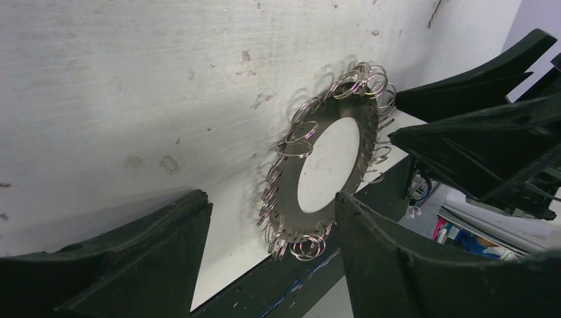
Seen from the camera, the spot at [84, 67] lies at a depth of 94 mm.
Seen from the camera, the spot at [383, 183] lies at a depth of 351 mm.
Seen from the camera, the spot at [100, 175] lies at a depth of 111 mm.
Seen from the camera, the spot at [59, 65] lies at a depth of 90 mm.
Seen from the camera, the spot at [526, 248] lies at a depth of 601 mm.
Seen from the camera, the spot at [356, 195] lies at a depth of 307 mm.
